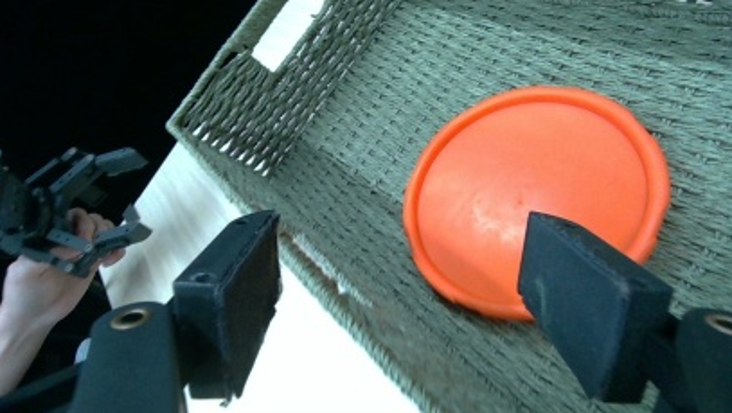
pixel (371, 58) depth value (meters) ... 0.380
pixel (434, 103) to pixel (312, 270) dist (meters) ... 0.199
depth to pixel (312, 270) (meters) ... 0.181
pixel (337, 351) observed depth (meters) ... 0.291
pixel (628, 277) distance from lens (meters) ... 0.069
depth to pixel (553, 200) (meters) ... 0.232
